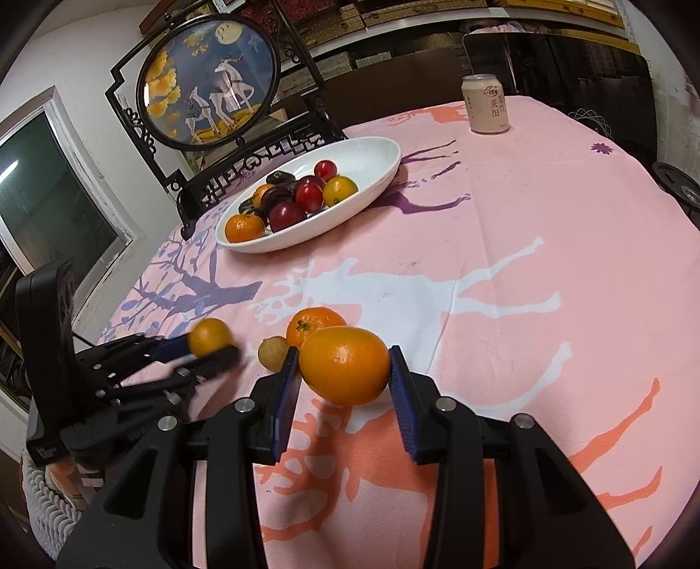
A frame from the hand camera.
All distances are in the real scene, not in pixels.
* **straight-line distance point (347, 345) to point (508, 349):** 8.9 cm
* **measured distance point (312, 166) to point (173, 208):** 128.5 cm
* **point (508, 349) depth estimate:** 12.3 cm
